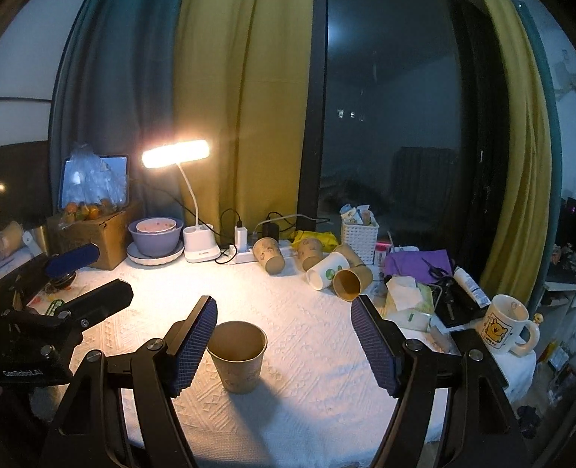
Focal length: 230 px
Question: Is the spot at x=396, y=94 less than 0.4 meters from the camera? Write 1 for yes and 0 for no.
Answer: 0

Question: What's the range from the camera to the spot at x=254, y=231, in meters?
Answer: Around 0.665 meters.

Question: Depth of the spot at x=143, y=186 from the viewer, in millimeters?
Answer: Around 627 millimeters.

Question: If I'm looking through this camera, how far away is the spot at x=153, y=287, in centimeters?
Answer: Around 44.8 centimeters.

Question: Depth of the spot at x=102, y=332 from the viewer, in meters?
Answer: Around 0.284 meters.

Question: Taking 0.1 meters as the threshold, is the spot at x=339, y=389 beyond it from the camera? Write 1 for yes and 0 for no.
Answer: 1

